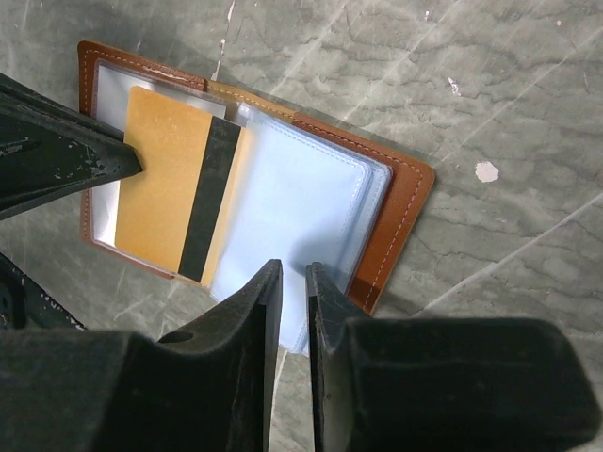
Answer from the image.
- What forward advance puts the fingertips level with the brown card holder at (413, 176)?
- Still 1.5 centimeters.
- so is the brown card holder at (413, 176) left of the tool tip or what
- No
